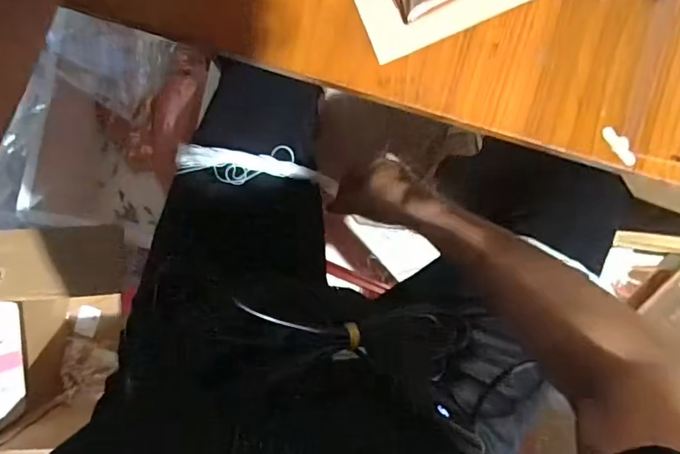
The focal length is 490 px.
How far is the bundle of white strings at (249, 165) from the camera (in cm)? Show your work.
Opposite edges: (175, 156), (337, 182)
Actual size ≈ 16.5 cm
Size in the image = √((337 − 175)² + (182 − 156)²) = 164 px
Depth = focal length × actual size ÷ size in the image = 490 × 16.5 ÷ 164 = 49.3 cm
